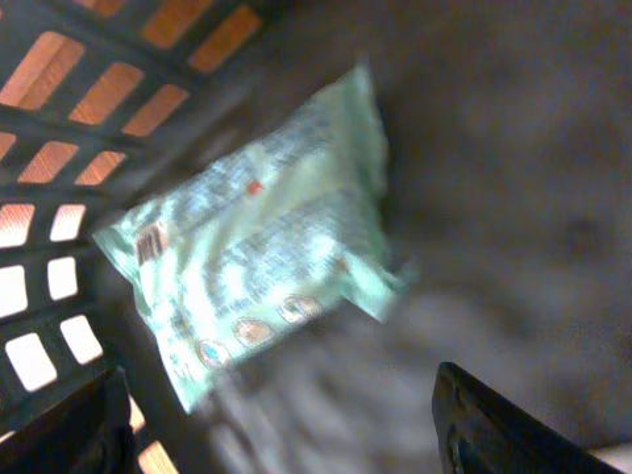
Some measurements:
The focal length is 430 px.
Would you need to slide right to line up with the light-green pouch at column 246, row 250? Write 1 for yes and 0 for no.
0
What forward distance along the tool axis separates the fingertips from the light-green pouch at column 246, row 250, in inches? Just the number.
1.8
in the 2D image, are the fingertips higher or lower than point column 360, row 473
higher
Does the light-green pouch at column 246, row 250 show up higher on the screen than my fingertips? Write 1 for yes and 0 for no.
1
